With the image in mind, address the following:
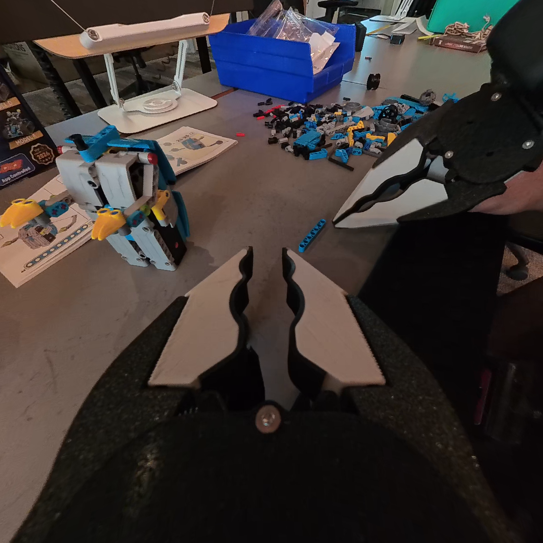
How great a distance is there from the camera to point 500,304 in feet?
0.771

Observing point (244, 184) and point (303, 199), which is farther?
point (244, 184)

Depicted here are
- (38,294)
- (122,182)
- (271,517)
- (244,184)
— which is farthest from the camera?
(244,184)

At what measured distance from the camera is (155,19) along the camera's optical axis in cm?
36.4

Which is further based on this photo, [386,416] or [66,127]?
[66,127]

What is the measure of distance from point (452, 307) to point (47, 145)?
1.908 feet

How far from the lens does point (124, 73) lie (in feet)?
9.124

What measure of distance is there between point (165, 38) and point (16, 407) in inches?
21.16

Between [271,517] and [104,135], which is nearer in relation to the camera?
[271,517]

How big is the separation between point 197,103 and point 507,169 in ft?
1.909

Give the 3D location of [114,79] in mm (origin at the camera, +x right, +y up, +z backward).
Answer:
(-284, 347, -411)

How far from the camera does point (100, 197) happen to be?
0.179 m

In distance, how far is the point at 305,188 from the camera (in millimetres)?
329

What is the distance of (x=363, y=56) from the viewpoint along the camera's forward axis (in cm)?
76.9

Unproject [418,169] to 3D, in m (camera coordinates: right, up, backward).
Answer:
(0.133, 0.092, -0.206)

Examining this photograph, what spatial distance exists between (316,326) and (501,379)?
0.211 meters

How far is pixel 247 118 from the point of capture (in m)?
0.476

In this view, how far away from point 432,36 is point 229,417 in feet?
4.641

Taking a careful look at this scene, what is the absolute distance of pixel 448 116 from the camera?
0.601 ft

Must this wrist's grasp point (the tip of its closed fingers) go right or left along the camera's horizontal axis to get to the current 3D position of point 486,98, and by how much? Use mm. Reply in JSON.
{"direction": "right", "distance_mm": 160}

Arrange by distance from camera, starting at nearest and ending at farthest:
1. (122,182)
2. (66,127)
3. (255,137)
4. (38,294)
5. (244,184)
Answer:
(122,182) < (38,294) < (244,184) < (255,137) < (66,127)

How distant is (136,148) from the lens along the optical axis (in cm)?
18.0

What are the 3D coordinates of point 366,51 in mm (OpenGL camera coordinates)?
(333, 771, -800)

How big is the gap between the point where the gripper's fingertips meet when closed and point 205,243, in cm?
14.1

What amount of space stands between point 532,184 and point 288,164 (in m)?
0.279

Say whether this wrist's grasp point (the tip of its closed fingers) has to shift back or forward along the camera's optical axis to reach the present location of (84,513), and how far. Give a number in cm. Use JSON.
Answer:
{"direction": "back", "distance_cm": 11.4}

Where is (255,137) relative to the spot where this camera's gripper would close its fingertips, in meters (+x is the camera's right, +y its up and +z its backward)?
(-0.030, 0.236, -0.273)
